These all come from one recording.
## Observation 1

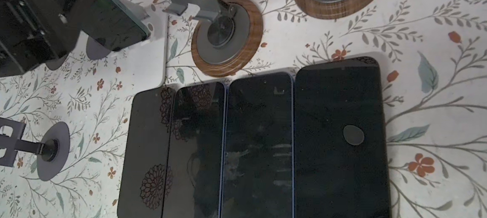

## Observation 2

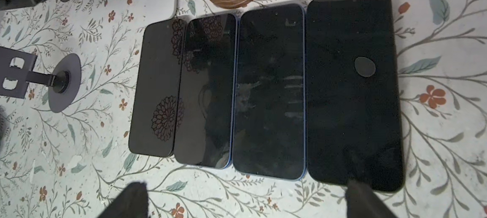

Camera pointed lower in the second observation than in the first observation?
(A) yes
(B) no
A
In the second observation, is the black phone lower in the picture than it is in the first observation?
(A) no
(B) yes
A
